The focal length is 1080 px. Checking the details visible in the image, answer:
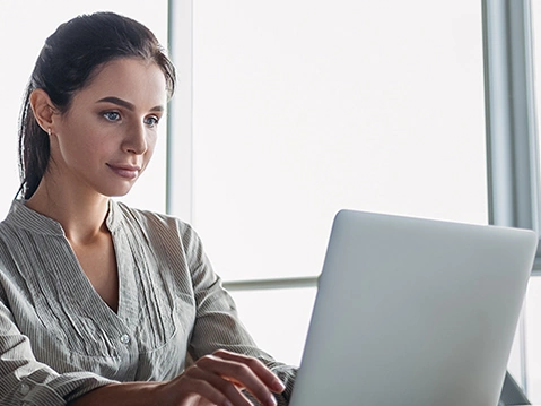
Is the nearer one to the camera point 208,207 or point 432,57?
point 432,57

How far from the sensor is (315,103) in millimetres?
3601

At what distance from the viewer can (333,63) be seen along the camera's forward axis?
3.56m

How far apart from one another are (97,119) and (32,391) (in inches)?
17.6

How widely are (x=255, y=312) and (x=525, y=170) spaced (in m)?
1.12

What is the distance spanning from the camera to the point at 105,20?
155 centimetres

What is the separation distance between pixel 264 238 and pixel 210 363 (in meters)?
2.74

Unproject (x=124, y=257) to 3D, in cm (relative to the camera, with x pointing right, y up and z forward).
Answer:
(-21, -8, 155)

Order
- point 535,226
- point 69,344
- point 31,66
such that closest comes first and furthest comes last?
point 69,344 → point 535,226 → point 31,66

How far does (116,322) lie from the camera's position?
145cm

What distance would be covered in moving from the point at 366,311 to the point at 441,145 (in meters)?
2.29

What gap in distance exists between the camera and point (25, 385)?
3.89ft

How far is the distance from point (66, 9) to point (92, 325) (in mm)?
3263

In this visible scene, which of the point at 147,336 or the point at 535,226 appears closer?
the point at 147,336

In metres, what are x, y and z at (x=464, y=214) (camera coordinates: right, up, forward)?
(0.56, -0.03, 3.17)

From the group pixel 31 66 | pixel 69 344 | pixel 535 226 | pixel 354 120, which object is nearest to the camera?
pixel 69 344

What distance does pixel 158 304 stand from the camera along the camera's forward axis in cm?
153

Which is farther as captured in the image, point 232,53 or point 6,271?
point 232,53

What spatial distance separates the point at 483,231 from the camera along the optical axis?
1.15m

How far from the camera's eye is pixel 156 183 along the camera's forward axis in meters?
4.03

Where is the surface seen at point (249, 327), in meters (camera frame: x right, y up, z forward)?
(-0.07, -0.43, 3.69)

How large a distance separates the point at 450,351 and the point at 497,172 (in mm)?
1931

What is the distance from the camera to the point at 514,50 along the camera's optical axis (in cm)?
303
